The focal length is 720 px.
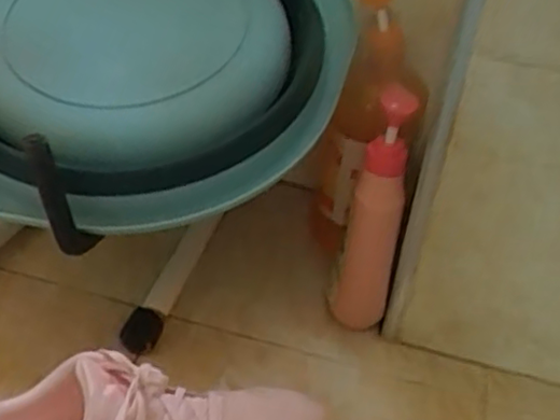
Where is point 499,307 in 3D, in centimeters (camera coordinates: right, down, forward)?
(19.1, 8.5, 63.7)

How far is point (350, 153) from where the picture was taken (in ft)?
2.363

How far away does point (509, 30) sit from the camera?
529 mm

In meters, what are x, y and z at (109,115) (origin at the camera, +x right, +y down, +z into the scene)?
(-0.135, -0.075, 0.569)

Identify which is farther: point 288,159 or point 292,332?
point 292,332

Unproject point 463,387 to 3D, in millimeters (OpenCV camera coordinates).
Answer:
(164, 159, 653)

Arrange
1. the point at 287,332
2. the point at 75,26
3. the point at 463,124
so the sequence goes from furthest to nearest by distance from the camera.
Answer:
the point at 287,332 > the point at 75,26 > the point at 463,124

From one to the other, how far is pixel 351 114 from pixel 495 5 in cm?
20.9

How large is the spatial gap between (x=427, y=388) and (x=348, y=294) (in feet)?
0.354

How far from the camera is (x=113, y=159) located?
0.547 meters

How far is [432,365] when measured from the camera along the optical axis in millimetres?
673

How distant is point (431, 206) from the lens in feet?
1.988

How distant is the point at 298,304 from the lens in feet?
2.331

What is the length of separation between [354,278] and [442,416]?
0.460ft

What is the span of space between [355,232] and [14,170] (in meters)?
0.290

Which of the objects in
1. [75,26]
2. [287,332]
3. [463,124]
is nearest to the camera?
[463,124]

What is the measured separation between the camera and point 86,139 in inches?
21.80

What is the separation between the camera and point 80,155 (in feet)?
1.784

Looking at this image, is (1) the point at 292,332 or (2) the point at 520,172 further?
(1) the point at 292,332

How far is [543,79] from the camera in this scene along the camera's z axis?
532mm

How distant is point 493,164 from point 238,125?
204mm

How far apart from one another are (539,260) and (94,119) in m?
0.378

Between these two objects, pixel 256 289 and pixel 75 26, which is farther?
pixel 256 289
